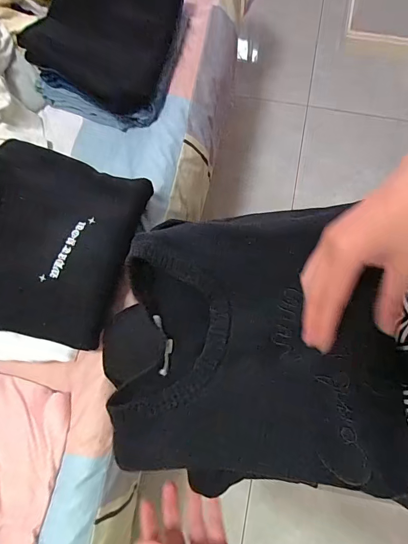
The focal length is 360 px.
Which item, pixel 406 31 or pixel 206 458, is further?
pixel 406 31

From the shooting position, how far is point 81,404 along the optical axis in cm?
53.0

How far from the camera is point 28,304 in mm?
504

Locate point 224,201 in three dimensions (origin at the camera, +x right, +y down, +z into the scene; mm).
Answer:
(73, -227, 1114)

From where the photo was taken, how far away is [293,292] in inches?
14.48

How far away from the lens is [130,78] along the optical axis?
63.2 cm

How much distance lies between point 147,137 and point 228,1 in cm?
39.3

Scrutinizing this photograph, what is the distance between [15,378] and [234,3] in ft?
2.823

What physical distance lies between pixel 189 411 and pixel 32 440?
31.1cm

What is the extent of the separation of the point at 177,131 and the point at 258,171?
51.4 centimetres

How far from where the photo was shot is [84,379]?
0.541 meters

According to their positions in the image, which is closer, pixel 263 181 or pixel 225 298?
pixel 225 298

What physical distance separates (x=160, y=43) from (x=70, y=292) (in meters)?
0.488

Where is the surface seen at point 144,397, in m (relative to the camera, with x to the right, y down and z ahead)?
(-0.054, 0.117, 0.355)

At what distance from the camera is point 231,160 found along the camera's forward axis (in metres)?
1.084

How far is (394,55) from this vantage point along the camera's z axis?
3.759 ft

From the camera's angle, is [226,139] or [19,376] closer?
[19,376]

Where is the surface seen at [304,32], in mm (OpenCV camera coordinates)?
(369, -866, 1241)

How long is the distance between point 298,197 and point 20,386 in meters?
0.804

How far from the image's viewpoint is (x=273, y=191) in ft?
3.671

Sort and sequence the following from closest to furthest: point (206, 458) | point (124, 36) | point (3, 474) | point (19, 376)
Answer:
point (206, 458), point (3, 474), point (19, 376), point (124, 36)

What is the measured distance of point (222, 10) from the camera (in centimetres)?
74.4

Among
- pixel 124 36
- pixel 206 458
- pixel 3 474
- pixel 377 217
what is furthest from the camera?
pixel 124 36
